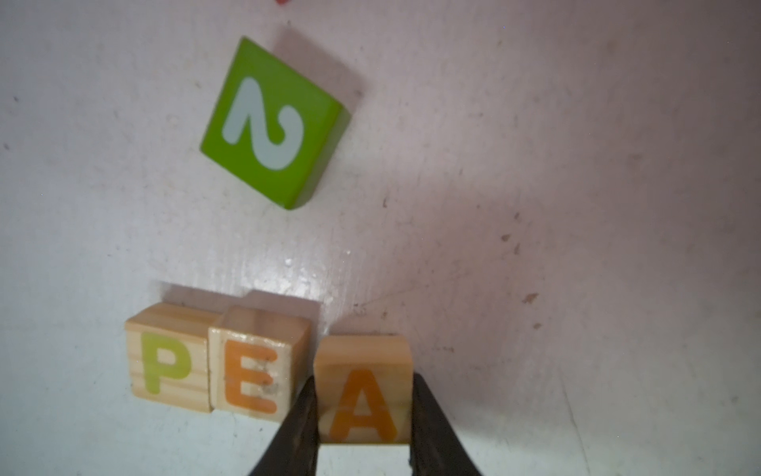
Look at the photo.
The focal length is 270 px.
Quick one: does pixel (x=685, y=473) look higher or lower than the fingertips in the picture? In the picture, pixel (x=685, y=473) appears lower than the fingertips.
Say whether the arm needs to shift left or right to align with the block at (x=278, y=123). Left, judging by the image.
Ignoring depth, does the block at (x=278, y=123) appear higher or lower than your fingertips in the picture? In the picture, the block at (x=278, y=123) appears higher than the fingertips.
